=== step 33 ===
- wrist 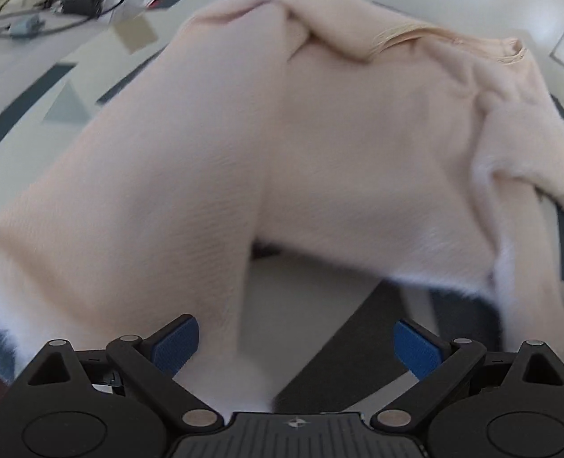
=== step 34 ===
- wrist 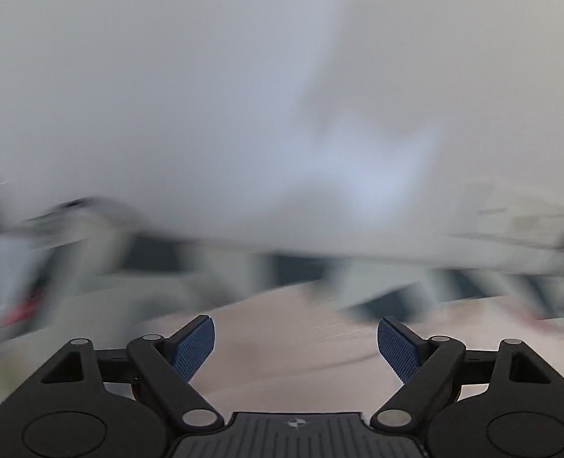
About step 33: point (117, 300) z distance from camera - 144 millimetres
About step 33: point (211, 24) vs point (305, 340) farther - Point (211, 24)
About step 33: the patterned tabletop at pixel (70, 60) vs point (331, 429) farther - The patterned tabletop at pixel (70, 60)
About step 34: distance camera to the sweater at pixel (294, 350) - 323 millimetres
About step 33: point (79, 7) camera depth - 329 millimetres
